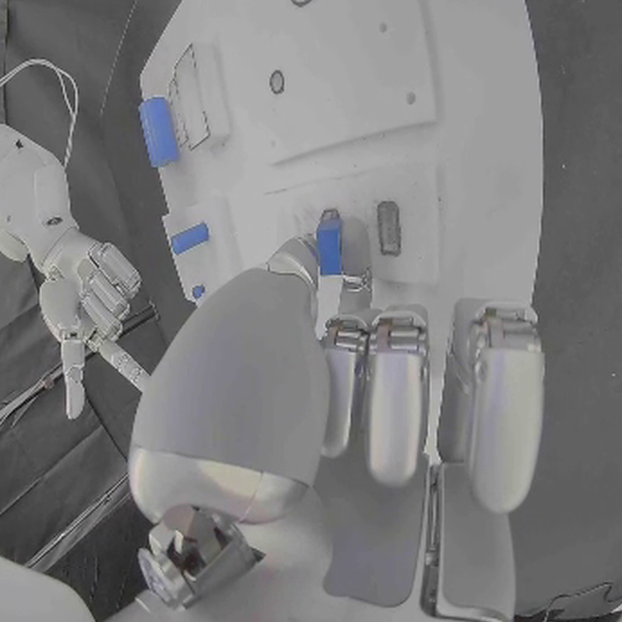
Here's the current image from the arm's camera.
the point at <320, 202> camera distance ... 14.2 centimeters
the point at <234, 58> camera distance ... 13.4 centimeters
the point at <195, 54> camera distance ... 13.2 centimeters
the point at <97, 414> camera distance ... 78.0 centimeters
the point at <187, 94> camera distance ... 15.5 centimeters
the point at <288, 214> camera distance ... 16.1 centimeters
